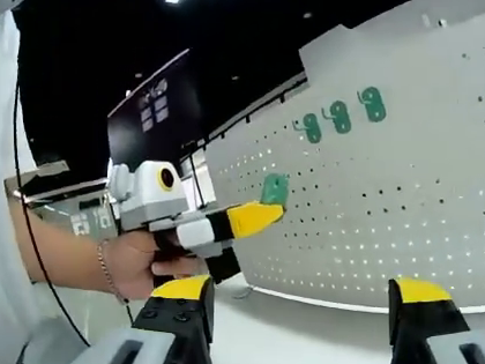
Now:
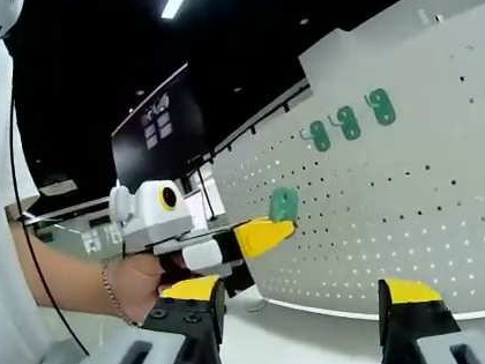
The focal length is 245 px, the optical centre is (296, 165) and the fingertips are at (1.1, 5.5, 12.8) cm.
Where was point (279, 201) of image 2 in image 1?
[270, 187]
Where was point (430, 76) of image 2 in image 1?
[423, 79]
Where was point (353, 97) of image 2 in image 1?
[347, 93]
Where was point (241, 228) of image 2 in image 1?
[234, 209]
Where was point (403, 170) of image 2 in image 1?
[389, 166]
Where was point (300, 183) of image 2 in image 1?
[291, 172]
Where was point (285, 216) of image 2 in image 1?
[275, 201]
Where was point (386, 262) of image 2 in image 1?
[369, 254]
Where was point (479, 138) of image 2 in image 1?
[466, 140]
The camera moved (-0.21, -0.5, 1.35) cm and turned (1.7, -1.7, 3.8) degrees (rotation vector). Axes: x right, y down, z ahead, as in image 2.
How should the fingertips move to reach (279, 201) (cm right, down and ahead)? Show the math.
Match in image 1: (270, 187)
Lens distortion: small
With the camera's turn undone = (270, 187) rotated by (-1.7, 1.7, -3.8) degrees = (279, 196)
Disparity in y = 196 - 201 = -5 px, too small to triangulate
Estimated depth ≈ 20.8 cm
Right of the camera = (x - centre x) · depth / focal length = (279 - 296) · 20.8 / 245 = -1.4 cm
Down from the camera = (y - centre y) · depth / focal length = (201 - 165) · 20.8 / 245 = 3.1 cm
From the fingertips = (right, down, depth) - fingertips = (-1.4, 3.1, 20.8) - (1.1, 5.5, 12.8) = (-2.5, -2.4, 8.0) cm
Between the fingers? no
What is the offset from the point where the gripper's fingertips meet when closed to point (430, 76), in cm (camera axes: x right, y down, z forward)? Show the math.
Match in image 1: (423, 79)
Lens distortion: too large to triangulate
Estimated depth ≈ 23.0 cm
Right of the camera ≈ 14.8 cm
Down from the camera ≈ -9.9 cm
From the fingertips = (right, down, depth) - fingertips = (14.8, -9.9, 23.0) - (1.1, 5.5, 12.8) = (13.7, -15.4, 10.2) cm
Between the fingers? no
